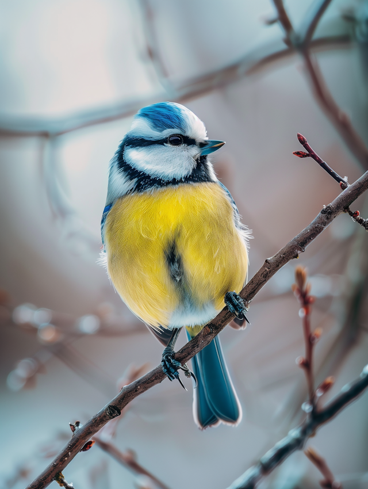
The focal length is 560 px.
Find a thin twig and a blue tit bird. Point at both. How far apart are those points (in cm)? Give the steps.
Thin twig: pixel (309, 337), depth: about 18.1 cm
Blue tit bird: pixel (177, 244), depth: about 19.4 cm
Difference in the image plane: about 5.2 cm
Depth difference = 19.4 - 18.1 = 1.3 cm
Distance = sqrt(difference in the image plane^2 + depth difference^2) = sqrt(5.2^2 + 1.3^2) = 5.4 cm
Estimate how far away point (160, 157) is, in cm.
21.3
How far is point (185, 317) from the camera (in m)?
0.216
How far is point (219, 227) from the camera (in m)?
0.199
